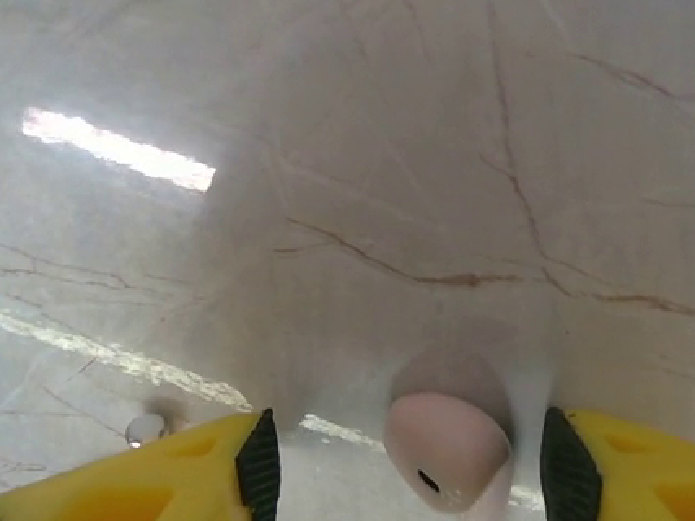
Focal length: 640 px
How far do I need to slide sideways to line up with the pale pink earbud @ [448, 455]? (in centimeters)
0.5 centimeters to the right.
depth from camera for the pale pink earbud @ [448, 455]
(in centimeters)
About 8.7 centimeters.
